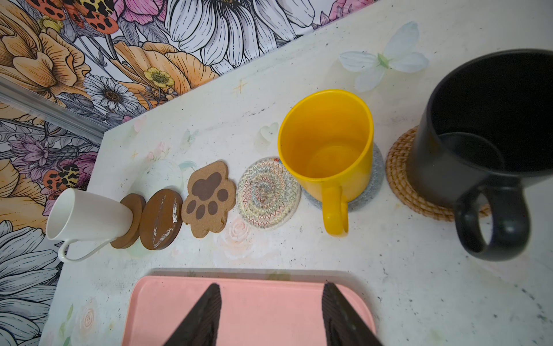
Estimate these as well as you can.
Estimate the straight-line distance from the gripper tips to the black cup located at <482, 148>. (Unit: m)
Around 0.239 meters.
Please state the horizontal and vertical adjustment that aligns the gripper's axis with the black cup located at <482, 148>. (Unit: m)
0.206 meters right and 0.032 meters up.
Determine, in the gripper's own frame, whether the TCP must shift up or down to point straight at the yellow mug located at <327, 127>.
Up.
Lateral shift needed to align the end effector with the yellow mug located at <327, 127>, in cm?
6.6 centimeters right.
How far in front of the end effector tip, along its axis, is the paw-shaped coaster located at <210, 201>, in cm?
Around 22.2 centimeters.
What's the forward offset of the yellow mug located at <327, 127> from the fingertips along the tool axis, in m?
Around 0.159 meters.
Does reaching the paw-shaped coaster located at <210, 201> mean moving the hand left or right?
Left.
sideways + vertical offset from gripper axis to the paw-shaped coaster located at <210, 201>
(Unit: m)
0.100 meters left and 0.087 meters down.
